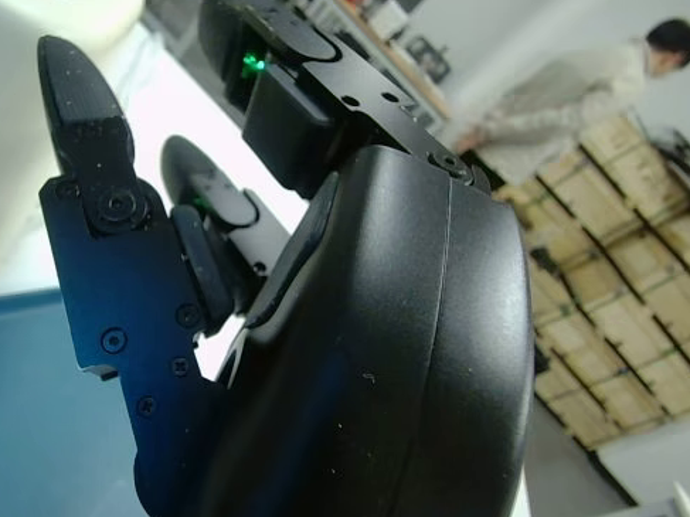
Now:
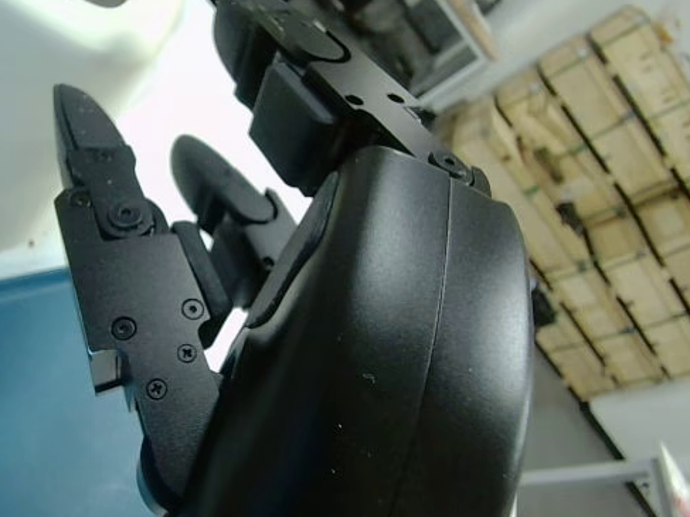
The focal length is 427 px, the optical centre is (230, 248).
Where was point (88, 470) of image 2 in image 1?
out of view
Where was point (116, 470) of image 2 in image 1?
out of view
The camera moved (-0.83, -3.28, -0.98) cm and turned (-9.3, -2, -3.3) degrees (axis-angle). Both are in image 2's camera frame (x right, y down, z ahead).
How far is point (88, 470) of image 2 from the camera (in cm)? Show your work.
Same point in image 1: out of view, so can't triangulate
Depth ≈ 23.1 cm
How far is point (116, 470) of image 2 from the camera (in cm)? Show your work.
Same point in image 1: out of view, so can't triangulate
Depth ≈ 24.0 cm
